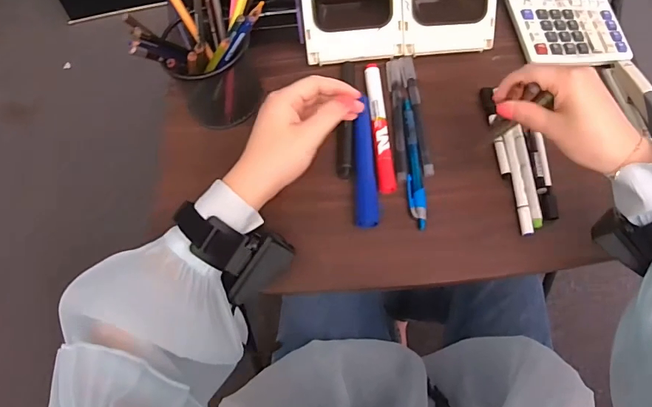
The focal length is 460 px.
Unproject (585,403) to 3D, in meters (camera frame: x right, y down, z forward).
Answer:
(0.333, 0.285, 0.493)

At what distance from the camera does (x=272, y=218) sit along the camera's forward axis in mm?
437

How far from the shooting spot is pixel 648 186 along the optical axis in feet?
0.858

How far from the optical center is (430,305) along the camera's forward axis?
77.5cm

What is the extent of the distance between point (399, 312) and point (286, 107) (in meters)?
0.599

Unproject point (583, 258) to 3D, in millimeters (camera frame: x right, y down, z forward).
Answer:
(250, 64, 395)

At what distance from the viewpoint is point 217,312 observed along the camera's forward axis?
35.0 centimetres

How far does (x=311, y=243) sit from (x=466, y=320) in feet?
1.086

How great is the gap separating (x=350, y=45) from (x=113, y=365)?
1.256 ft

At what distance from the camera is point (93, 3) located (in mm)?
1358

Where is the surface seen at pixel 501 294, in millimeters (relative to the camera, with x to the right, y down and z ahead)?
(247, 138, 611)

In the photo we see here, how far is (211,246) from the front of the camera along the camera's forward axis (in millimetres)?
345

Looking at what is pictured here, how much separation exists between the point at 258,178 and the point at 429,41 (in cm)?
25.2

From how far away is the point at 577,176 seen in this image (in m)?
0.420

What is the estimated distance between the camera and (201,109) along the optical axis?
1.468 feet

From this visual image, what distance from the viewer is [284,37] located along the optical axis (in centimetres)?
48.0
